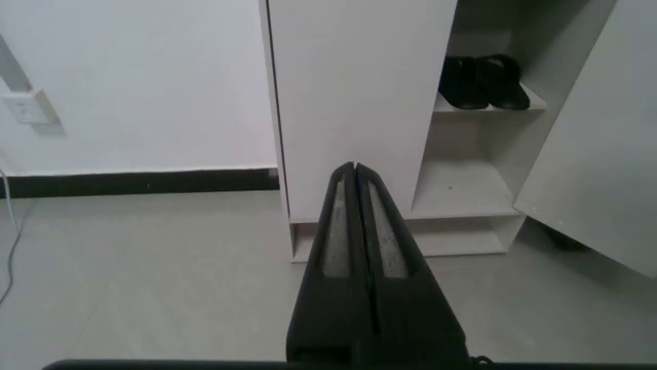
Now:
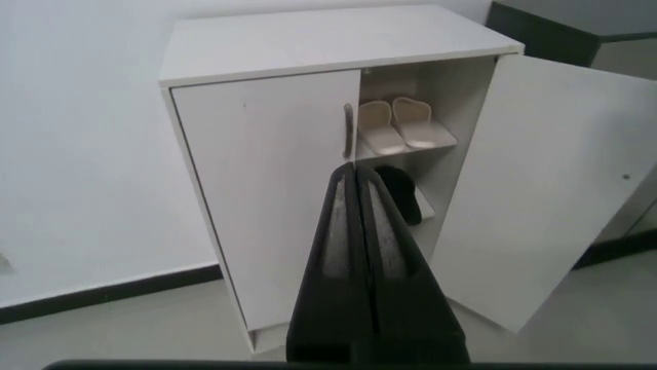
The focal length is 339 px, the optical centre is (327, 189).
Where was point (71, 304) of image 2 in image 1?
[112, 188]
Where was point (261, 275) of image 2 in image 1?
[318, 128]
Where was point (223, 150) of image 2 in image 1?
out of view
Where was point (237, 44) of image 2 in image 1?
out of view
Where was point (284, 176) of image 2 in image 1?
out of view
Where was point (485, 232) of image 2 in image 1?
[634, 104]
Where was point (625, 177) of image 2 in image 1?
out of view
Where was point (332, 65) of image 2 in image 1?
out of view
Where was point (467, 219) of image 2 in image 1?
[607, 86]
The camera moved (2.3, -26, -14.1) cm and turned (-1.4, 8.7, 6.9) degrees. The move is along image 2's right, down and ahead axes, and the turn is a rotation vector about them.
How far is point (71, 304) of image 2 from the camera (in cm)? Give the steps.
Same point in image 1: (112, 188)
Lens distortion: small
Without the rotation = (112, 188) rotated by (1.4, -8.7, -6.9) degrees = (33, 211)
Parallax in y = 211 - 304 = -93 px
Pixels from centre = 211 - 189 = 22 px
Depth = (focal length · move down - pixels from centre · move ahead) / parallax = (339 · (-26) - 22 · (-14.1)) / (-93) = (-8814 - (-310.2)) / (-93) = -8503.8 / (-93) = 91.4 cm
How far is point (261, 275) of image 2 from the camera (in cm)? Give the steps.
Same point in image 1: (318, 128)
Lens distortion: small
Without the rotation = (318, 128) rotated by (1.4, -8.7, -6.9) degrees = (258, 123)
Parallax in y = 123 - 275 = -152 px
Pixels from centre = 123 - 189 = -66 px
Depth = (focal length · move down - pixels from centre · move ahead) / parallax = (339 · (-26) - (-66) · (-14.1)) / (-152) = (-8814 - 930.6) / (-152) = -9744.6 / (-152) = 64.1 cm
